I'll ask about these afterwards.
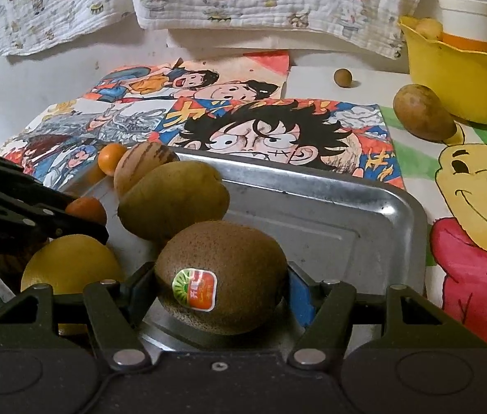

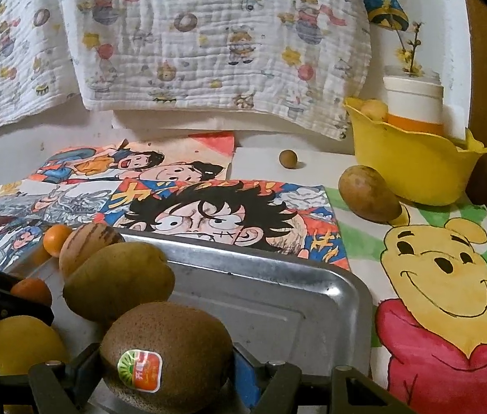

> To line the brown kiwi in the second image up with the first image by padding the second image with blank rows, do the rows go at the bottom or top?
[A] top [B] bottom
B
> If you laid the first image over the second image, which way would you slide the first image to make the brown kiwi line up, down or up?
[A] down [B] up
A
